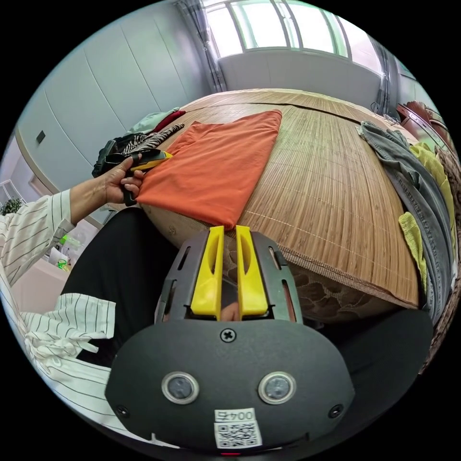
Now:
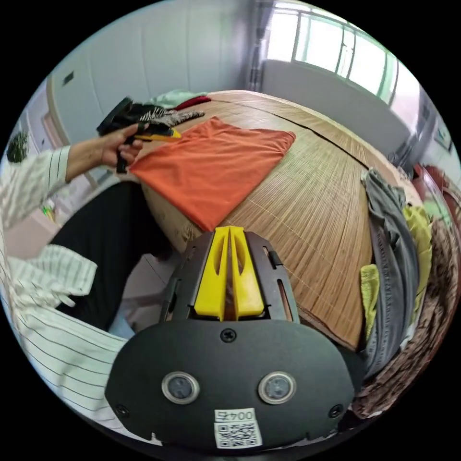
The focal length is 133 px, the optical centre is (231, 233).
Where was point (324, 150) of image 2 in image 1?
[313, 118]
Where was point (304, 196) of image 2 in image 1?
[316, 163]
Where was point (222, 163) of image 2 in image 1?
[219, 157]
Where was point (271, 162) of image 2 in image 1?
[269, 141]
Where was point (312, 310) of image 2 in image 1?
[372, 280]
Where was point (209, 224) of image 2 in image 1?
[228, 219]
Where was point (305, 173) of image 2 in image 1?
[306, 143]
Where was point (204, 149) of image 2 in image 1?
[196, 151]
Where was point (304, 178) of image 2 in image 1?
[308, 147]
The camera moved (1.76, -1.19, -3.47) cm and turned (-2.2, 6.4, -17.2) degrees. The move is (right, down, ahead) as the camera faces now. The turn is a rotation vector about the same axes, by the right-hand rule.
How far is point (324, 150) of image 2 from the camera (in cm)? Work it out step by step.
Same point in image 1: (313, 118)
Lens distortion: too large to triangulate
Estimated depth ~ 38.5 cm
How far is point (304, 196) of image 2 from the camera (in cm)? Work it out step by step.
Same point in image 1: (316, 163)
Lens distortion: too large to triangulate
Estimated depth ~ 25.6 cm
